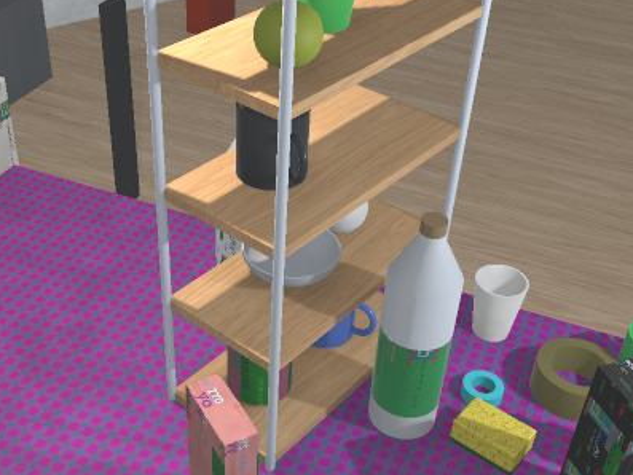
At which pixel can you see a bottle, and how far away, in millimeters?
(415, 332), 1008 millimeters

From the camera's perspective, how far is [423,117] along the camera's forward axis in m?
1.116

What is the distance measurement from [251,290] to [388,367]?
0.625 ft

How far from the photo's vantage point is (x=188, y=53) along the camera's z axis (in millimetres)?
860

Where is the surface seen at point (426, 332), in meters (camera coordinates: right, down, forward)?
(0.126, 0.109, 1.007)

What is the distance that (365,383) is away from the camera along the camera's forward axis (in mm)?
1190

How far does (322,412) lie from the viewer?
1.125 metres

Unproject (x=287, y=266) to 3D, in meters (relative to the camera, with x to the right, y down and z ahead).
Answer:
(-0.036, 0.037, 1.101)

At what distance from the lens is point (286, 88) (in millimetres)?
757

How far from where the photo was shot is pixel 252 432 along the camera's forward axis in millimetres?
870

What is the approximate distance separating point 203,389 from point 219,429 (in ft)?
0.189

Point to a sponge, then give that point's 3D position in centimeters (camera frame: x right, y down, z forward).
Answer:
(493, 435), at (21.7, 24.4, 107.9)

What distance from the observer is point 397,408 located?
1.085m

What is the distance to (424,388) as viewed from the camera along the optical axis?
1.063 m
